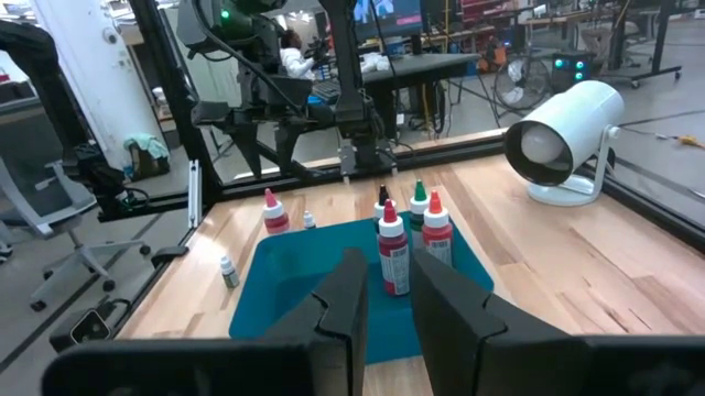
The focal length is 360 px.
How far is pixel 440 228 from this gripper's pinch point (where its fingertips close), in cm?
30.5

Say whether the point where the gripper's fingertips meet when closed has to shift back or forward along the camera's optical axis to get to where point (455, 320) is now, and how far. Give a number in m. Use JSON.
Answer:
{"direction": "back", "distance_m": 0.040}

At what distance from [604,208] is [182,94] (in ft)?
2.553

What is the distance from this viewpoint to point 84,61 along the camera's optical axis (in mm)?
3473

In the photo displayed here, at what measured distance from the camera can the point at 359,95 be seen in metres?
0.718

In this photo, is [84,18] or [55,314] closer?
[55,314]

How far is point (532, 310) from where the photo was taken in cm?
38.0

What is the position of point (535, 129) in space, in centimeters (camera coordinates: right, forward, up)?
(26.7, 52.0, 10.3)

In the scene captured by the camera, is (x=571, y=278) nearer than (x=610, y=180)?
Yes

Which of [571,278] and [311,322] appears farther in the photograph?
[571,278]

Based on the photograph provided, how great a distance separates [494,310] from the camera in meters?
0.067

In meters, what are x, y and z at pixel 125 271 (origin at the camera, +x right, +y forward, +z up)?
(-1.510, 2.346, -0.473)

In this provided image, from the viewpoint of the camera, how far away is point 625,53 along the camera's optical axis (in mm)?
3893

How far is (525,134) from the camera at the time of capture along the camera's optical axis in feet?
1.749

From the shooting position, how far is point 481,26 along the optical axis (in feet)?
12.351

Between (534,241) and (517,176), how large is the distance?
0.226 m

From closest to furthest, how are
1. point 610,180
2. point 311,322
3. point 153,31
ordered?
point 311,322
point 610,180
point 153,31

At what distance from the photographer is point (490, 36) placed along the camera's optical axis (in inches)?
151.87

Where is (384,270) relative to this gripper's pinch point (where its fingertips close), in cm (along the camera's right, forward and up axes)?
(2.7, 31.6, -6.5)

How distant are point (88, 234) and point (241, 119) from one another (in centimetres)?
318.3

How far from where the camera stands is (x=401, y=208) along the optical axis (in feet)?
2.109

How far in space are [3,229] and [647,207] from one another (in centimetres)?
269.7

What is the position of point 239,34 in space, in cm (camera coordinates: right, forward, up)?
(-13.5, 42.3, 19.7)

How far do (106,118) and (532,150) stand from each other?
431.1 centimetres

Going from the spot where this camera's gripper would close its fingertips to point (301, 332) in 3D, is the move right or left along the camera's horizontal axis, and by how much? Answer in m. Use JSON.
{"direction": "left", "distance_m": 0.019}

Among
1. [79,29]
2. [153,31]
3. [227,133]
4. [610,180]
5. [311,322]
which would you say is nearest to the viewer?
[311,322]

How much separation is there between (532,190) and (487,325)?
601mm
